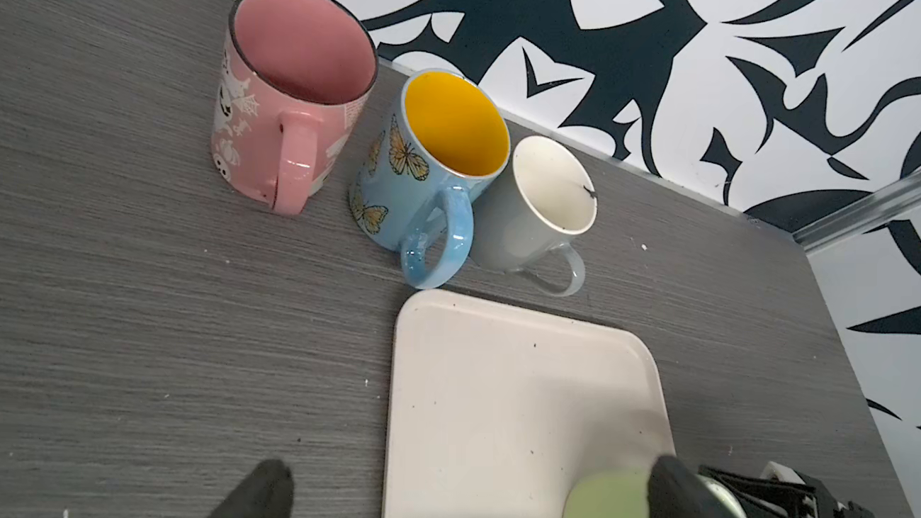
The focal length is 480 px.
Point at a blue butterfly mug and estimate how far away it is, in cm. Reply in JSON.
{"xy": [441, 138], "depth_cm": 36.5}
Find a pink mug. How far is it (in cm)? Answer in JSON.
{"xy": [299, 59], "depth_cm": 32.7}
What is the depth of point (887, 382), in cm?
70.7
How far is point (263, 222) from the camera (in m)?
0.340
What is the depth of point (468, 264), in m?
0.418
